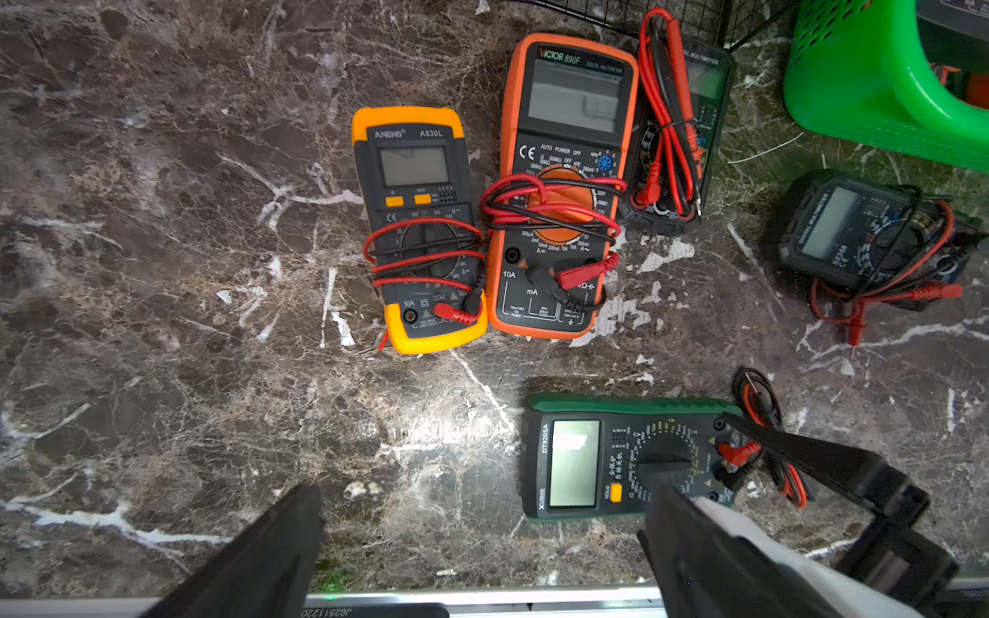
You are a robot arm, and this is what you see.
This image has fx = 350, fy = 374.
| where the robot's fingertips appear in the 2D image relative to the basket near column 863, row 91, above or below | below |
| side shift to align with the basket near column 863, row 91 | right 8.9 in |
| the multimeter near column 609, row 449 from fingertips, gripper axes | right 3.7 in; down 4.5 in; forward 4.8 in |
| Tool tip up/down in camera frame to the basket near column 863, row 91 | up |
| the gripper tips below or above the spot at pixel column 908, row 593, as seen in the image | above |
